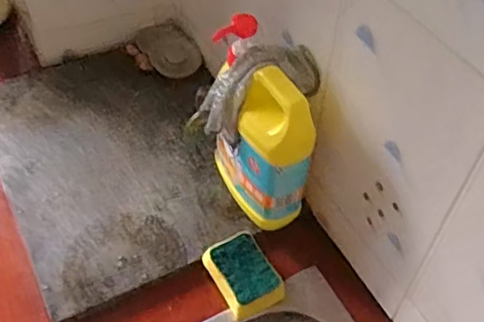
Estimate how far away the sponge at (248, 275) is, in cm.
66.8
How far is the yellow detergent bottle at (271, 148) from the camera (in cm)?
65.7
